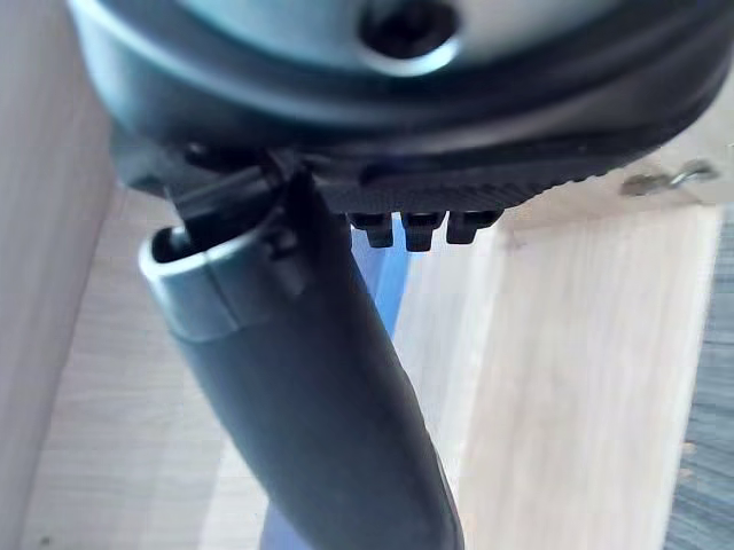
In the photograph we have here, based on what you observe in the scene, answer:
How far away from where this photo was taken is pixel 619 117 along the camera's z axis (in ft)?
0.144

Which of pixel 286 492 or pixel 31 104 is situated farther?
pixel 31 104

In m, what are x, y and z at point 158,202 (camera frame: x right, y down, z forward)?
(-0.328, -0.117, 0.524)

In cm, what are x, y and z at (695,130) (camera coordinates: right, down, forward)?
(33.6, -15.7, 35.9)

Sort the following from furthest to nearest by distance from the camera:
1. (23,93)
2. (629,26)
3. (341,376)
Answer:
(23,93), (341,376), (629,26)

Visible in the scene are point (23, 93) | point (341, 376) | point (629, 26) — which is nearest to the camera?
point (629, 26)

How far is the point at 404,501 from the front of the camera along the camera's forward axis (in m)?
0.068

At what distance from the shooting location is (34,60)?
11.25 inches

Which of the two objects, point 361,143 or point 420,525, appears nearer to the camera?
point 361,143

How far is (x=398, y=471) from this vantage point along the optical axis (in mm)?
66

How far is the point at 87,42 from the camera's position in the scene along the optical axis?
38 mm

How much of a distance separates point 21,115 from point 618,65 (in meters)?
0.440

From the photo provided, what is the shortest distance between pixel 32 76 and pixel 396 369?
0.426 m

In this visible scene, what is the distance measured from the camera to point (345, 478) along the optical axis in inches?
2.46

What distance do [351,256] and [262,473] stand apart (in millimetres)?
41

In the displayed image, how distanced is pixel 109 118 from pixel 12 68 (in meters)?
0.200

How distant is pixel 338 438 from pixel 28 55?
1.360ft

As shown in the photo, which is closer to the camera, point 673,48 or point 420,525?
point 673,48

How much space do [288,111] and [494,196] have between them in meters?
0.041

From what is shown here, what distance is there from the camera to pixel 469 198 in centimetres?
6.4

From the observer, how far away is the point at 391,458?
0.064 m

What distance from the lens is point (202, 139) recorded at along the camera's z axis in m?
0.046

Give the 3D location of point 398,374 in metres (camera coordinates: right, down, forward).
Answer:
(0.005, 0.018, 0.067)
